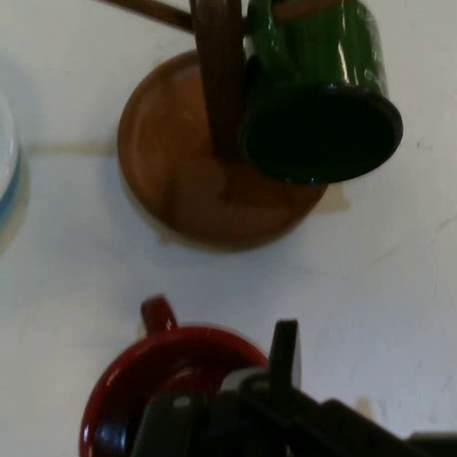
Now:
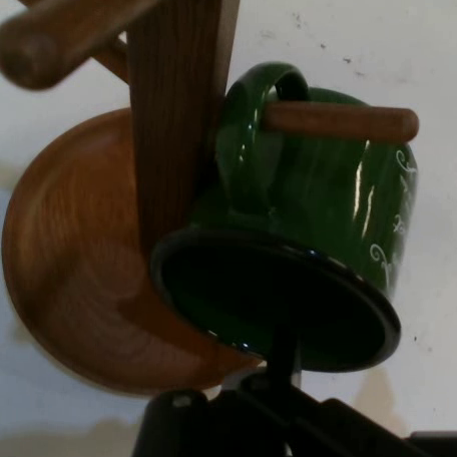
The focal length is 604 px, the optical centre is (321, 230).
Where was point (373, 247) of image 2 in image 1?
[365, 72]
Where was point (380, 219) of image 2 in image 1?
[363, 54]
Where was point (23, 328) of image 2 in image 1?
[165, 234]
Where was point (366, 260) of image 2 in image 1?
[364, 80]
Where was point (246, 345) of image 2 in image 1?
[312, 179]
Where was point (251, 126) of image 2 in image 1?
[269, 25]
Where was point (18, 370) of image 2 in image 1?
[174, 262]
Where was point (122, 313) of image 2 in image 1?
[222, 200]
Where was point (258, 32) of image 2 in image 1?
out of view
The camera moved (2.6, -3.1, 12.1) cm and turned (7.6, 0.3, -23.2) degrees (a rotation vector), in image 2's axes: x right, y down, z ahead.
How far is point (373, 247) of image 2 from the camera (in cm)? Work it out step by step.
In image 1: (365, 72)
Lens distortion: small
Without the rotation = (365, 72) rotated by (-7.6, -0.3, 23.2) degrees = (402, 182)
Shift in y = 182 - 247 = -65 px
Pixels from centre = 182 - 230 = -48 px
Depth = (focal length * move down - pixels from centre * move ahead) / shift = (604 * (-3.1) - (-48) * 12.1) / (-65) = (-1872.4 - (-580.8)) / (-65) = -1291.6 / (-65) = 19.9 cm
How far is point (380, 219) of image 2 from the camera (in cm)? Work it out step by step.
In image 1: (363, 54)
Lens distortion: small
Without the rotation = (363, 54) rotated by (-7.6, -0.3, 23.2) degrees = (407, 165)
Shift in y = 165 - 219 = -54 px
Pixels from centre = 165 - 230 = -65 px
Depth = (focal length * move down - pixels from centre * move ahead) / shift = (604 * (-3.1) - (-65) * 12.1) / (-54) = (-1872.4 - (-786.5)) / (-54) = -1085.9 / (-54) = 20.1 cm
